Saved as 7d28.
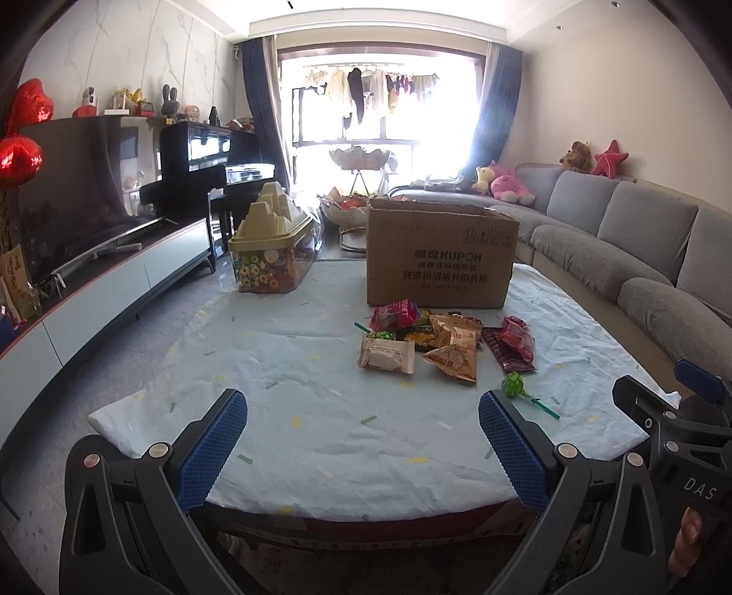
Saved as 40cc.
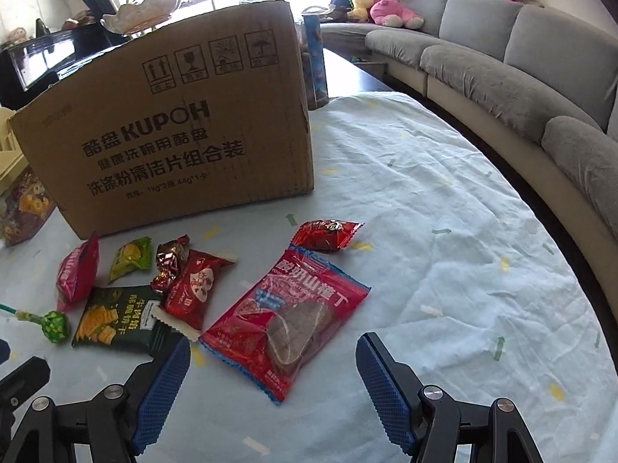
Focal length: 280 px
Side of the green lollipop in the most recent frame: left.
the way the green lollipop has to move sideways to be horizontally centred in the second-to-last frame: left.
